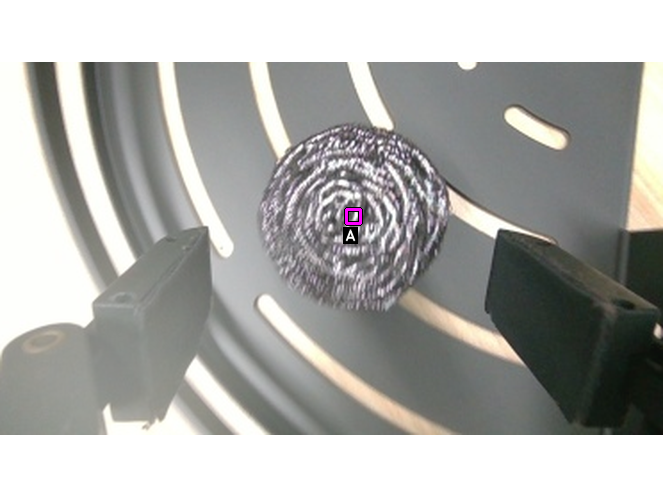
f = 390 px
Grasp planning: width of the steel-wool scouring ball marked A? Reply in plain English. About 5.9 centimeters across.
